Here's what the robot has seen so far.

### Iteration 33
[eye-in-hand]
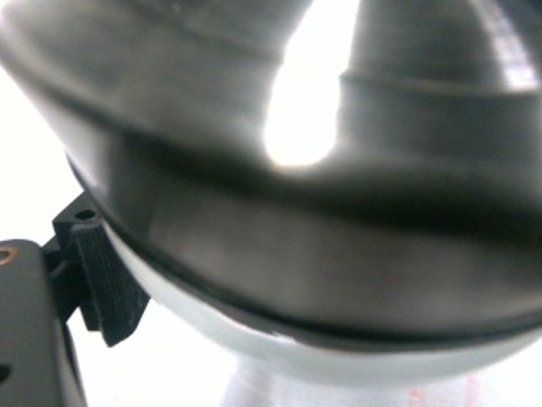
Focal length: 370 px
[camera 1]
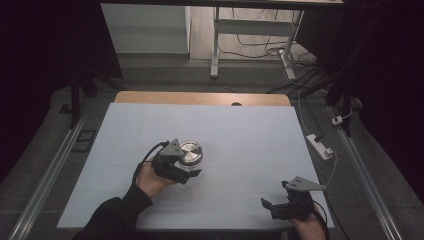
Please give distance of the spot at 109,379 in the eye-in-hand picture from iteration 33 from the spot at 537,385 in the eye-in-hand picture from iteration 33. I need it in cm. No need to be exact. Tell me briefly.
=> About 19 cm apart.
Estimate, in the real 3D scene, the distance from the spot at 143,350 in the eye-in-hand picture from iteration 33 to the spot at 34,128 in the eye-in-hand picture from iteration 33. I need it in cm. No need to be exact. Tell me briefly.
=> About 16 cm, straight-line.

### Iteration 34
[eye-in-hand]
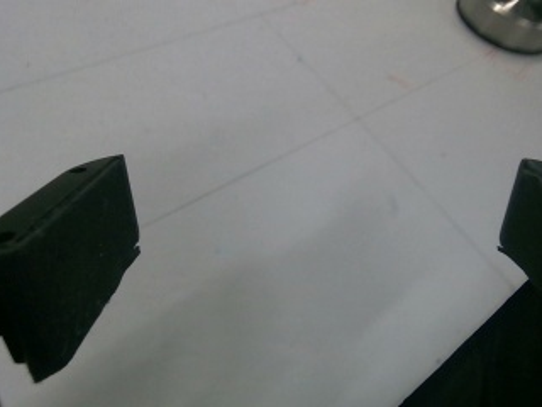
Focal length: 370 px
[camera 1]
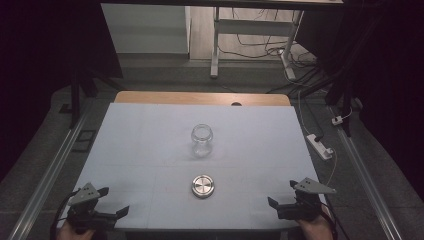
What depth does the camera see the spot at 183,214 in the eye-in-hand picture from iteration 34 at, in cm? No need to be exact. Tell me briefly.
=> Estimated at 15 cm.
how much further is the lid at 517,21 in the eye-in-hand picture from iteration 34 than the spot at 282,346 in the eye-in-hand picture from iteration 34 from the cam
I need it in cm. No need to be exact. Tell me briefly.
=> The lid at 517,21 in the eye-in-hand picture from iteration 34 is 9 cm farther back.
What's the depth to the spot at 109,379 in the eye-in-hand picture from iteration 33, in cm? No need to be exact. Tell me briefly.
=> It's about 16 cm away.
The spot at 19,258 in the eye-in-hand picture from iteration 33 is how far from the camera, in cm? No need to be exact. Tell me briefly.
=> I'd estimate 7 cm.
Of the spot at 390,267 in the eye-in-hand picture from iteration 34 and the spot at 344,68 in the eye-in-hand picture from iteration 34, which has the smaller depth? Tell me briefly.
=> It's the spot at 390,267 in the eye-in-hand picture from iteration 34.
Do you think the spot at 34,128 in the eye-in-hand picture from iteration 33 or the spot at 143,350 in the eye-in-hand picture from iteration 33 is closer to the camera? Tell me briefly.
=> The closer one is the spot at 143,350 in the eye-in-hand picture from iteration 33.
